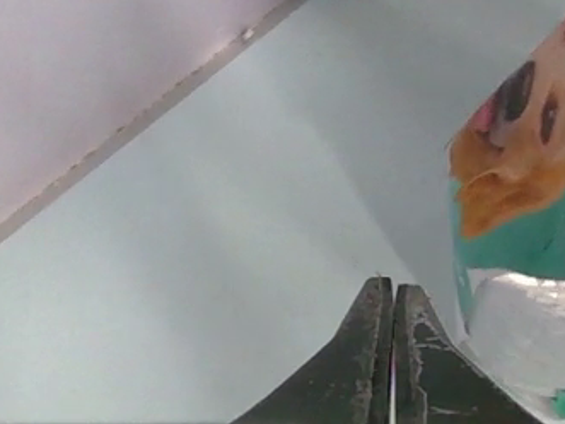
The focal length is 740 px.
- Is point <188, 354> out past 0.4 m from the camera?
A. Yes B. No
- A
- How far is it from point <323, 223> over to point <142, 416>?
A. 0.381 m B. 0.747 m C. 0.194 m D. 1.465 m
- C
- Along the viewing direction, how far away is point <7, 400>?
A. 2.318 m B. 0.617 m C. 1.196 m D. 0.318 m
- B
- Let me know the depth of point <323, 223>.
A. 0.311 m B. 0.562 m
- B
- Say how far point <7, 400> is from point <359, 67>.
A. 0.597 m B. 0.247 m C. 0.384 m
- C
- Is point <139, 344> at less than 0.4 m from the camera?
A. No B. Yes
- A
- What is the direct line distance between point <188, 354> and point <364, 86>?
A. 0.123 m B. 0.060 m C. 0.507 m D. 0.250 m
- D
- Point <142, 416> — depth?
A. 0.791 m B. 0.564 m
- B
